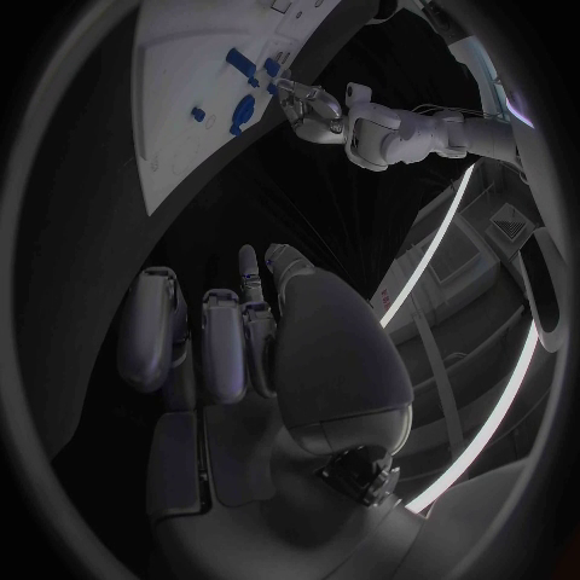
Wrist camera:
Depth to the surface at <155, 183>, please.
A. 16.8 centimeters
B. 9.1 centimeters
A. 16.8 centimeters

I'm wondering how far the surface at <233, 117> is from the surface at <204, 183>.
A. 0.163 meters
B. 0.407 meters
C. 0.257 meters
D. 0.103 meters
A. 0.163 meters

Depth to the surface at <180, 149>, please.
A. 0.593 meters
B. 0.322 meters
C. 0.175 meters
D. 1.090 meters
C. 0.175 meters

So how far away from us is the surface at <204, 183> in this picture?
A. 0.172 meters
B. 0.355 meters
B. 0.355 meters

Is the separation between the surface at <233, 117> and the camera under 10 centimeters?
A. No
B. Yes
A. No

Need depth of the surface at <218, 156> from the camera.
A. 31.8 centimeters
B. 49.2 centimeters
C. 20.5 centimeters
A. 31.8 centimeters

